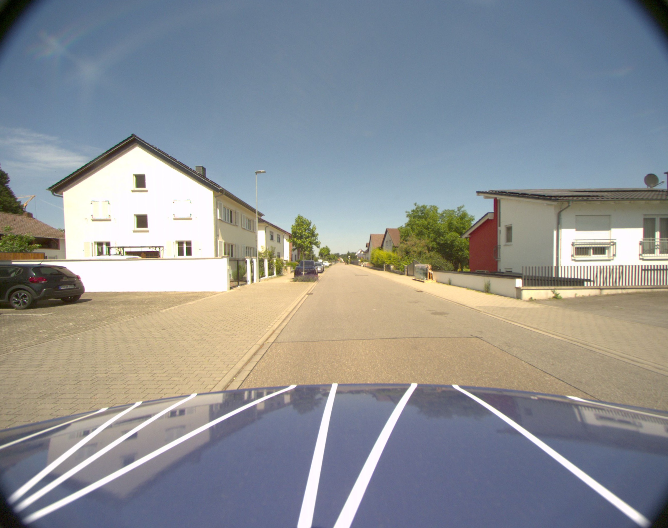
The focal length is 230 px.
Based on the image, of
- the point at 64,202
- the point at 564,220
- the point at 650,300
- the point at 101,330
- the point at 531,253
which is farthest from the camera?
the point at 64,202

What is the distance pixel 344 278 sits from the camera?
21.4 m

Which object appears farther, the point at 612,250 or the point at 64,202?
the point at 64,202

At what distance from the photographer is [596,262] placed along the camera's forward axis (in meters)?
11.7

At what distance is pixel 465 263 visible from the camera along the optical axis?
34.3 m

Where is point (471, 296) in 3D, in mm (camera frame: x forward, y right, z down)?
(10380, 6027, 1325)

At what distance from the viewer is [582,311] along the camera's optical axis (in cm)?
735

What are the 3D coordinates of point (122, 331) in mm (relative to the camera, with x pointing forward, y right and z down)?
(5783, -5247, 1587)

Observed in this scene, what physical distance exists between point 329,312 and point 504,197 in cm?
1405

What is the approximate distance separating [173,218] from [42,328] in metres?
12.3

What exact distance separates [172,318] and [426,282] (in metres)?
14.2

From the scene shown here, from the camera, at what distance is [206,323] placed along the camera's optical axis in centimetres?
648

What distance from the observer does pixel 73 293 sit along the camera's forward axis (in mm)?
8610

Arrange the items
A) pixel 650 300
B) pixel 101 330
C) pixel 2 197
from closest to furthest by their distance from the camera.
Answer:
1. pixel 101 330
2. pixel 650 300
3. pixel 2 197

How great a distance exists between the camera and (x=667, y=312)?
664cm

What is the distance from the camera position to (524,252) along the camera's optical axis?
13526 millimetres

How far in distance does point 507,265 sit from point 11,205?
7386 cm

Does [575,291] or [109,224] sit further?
[109,224]

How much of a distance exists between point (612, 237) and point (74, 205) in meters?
32.7

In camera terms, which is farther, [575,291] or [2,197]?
[2,197]

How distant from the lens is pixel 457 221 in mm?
33032

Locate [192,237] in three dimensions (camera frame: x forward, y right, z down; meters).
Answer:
(16.59, -10.11, -2.04)

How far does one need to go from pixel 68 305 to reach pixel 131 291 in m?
3.20
